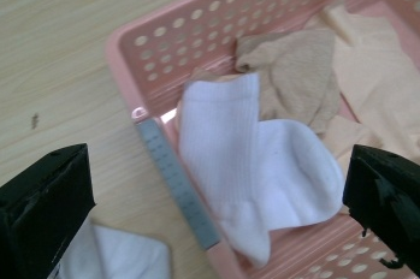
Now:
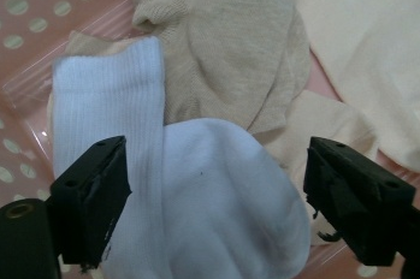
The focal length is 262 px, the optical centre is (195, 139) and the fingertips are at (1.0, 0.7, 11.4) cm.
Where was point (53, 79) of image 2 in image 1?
[184, 93]
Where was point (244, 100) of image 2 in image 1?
[302, 114]
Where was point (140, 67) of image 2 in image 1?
[245, 89]
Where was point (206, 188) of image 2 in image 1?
[278, 162]
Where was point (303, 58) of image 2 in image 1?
[336, 96]
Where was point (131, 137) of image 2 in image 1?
[237, 127]
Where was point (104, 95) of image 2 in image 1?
[217, 104]
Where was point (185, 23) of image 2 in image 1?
[268, 69]
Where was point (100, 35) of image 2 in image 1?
[212, 71]
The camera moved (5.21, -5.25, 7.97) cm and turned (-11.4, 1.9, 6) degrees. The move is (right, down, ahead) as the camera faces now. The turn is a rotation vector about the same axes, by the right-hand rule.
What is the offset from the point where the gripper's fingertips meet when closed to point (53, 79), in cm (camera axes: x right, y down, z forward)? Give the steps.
In image 1: (184, 93)
Lens distortion: small
Corrected for the turn = (184, 93) rotated by (11.4, -1.9, -6) degrees = (167, 38)
Shift in x = 167 - 53 = 114 px
Pixels from centre = 167 - 195 = -28 px
Depth = (focal length * move right - pixels from centre * move ahead) / shift = (262 * 5.21 - (-28) * 7.97) / 114 = (1365.02 - (-223.16)) / 114 = 1588.18 / 114 = 13.9 cm
Right of the camera = (x - centre x) * depth / focal length = (53 - 195) * 13.9 / 262 = -7.5 cm
Down from the camera = (y - centre y) * depth / focal length = (79 - 139) * 13.9 / 262 = -3.2 cm
From the fingertips = (right, down, depth) - fingertips = (-7.5, -3.2, 13.9) - (1.0, 0.7, 11.4) = (-8.5, -3.9, 2.5) cm
Between the fingers? no
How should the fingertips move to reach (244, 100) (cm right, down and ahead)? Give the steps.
In image 1: (302, 114)
Lens distortion: small
Corrected for the turn = (302, 114) rotated by (11.4, -1.9, -6) degrees = (290, 49)
Shift in y = 49 - 100 = -51 px
Pixels from centre = 49 - 139 = -90 px
Depth = (focal length * move down - pixels from centre * move ahead) / shift = (262 * (-5.25) - (-90) * 7.97) / (-51) = (-1375.5 - (-717.3)) / (-51) = -658.2 / (-51) = 12.9 cm
Right of the camera = (x - centre x) * depth / focal length = (244 - 195) * 12.9 / 262 = 2.4 cm
Down from the camera = (y - centre y) * depth / focal length = (100 - 139) * 12.9 / 262 = -1.9 cm
From the fingertips = (right, down, depth) - fingertips = (2.4, -1.9, 12.9) - (1.0, 0.7, 11.4) = (1.4, -2.6, 1.5) cm
Between the fingers? no
